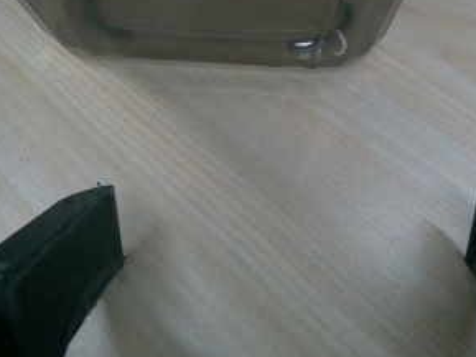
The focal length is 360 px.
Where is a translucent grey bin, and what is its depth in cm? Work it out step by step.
Location: (275, 22)
Endpoints: (40, 22), (389, 22)
Apparent span = 389 - 40 = 349 px
True span: about 13.6 cm
Distance = focal length * true span / apparent span = 360 * 13.6 / 349 = 14.0 cm
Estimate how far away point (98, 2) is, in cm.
14.2
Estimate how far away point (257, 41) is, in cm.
13.3
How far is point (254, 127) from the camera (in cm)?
11.8
